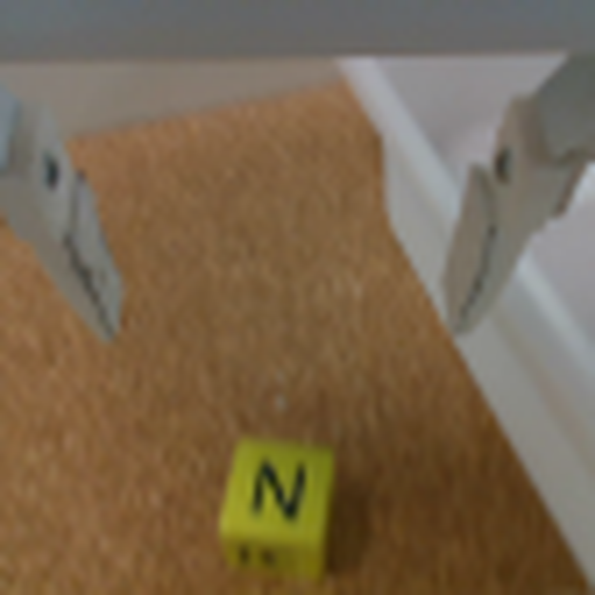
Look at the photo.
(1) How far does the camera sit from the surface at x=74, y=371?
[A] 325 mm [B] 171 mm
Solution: A
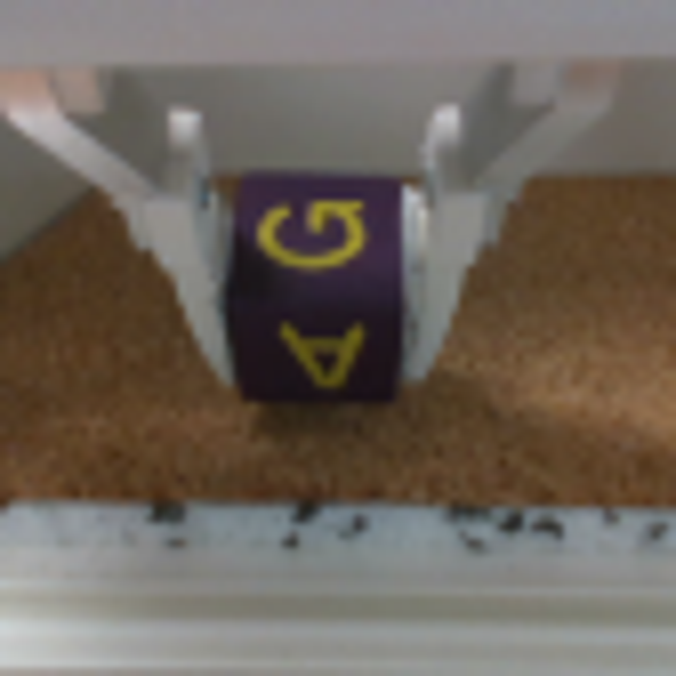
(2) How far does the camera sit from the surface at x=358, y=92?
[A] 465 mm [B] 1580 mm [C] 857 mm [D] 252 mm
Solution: A
